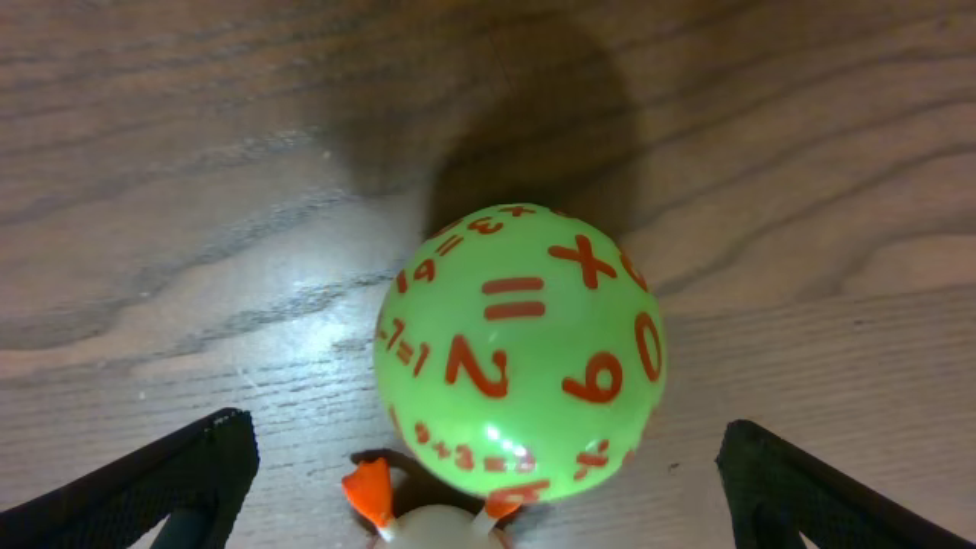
1. Estimate depth: the green ball. Use a full sentence.
The camera's distance to the green ball comes out to 85mm.
2. In the image seen by the wrist camera, must the arm shift upward or downward to aim at the green ball? Use a full sentence.
The gripper, to aim squarely at the green ball, must move in the image up.
3. How far does the green ball sit to either side of the jaws? Use a full sentence.
The lateral shift required before the jaws line up with the green ball is 7mm right.
